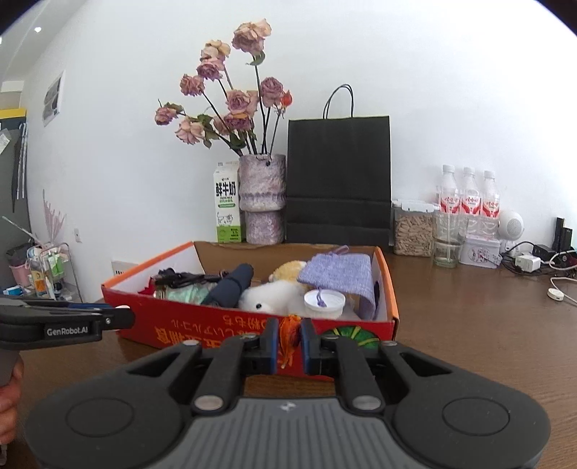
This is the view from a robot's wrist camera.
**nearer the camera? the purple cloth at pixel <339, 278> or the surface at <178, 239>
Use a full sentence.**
Of the purple cloth at pixel <339, 278> and the surface at <178, 239>, the one in front from the camera's view is the purple cloth at pixel <339, 278>.

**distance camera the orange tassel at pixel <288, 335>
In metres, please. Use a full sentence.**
In this image, the depth of the orange tassel at pixel <288, 335> is roughly 0.125 m.

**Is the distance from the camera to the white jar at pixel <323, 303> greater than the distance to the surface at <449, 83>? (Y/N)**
N

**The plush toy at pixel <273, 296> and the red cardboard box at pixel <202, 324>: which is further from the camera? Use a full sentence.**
Of the plush toy at pixel <273, 296> and the red cardboard box at pixel <202, 324>, the one farther from the camera is the plush toy.

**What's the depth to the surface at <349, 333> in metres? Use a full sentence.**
Along the camera's viewing axis, the surface at <349, 333> is 0.204 m out.

